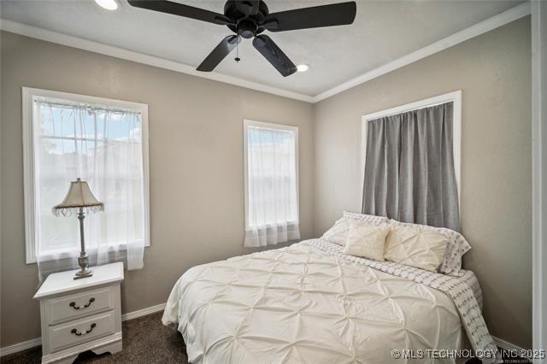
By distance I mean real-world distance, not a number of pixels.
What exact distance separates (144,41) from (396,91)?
279 centimetres

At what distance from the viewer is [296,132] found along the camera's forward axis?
12.1 feet

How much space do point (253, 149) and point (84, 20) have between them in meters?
2.07

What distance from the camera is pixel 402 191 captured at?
8.80 feet

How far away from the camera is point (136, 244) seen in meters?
2.42

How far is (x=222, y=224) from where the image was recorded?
120 inches

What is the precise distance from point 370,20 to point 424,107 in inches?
43.7

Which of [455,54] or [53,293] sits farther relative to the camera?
[455,54]

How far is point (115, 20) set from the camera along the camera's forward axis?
1968 mm

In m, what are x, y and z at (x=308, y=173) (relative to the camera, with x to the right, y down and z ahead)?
(0.58, -0.14, 3.88)

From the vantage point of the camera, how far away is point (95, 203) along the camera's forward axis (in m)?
1.99

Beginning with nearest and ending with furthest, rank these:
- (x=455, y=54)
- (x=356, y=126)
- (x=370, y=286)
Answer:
(x=370, y=286) → (x=455, y=54) → (x=356, y=126)

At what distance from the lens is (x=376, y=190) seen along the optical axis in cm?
295

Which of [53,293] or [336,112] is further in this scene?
[336,112]

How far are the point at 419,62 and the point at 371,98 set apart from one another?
0.63 m

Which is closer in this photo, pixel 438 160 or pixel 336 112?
pixel 438 160

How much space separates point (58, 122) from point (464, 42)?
3865 mm

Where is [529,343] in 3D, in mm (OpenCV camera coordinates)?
(2048, 1296, 1846)

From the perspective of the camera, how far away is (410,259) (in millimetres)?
2121

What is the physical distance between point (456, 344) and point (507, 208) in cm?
124

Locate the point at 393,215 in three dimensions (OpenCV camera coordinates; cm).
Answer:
(144, 41, 278)

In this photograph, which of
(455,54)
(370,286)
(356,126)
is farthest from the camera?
(356,126)

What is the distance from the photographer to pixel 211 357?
125cm
